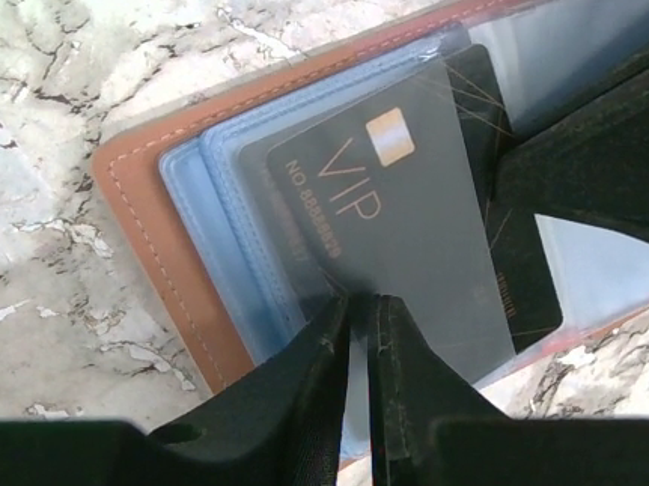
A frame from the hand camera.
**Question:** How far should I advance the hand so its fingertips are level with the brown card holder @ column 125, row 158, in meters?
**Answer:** 0.013 meters

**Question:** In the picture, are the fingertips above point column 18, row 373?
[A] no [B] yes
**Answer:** [B] yes

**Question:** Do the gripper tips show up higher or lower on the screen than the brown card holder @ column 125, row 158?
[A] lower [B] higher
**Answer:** [A] lower

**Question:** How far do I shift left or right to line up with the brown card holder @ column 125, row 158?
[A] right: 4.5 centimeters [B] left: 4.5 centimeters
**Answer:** [B] left: 4.5 centimeters

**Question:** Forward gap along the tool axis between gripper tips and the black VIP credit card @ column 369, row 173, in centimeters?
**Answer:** 2.0 centimeters

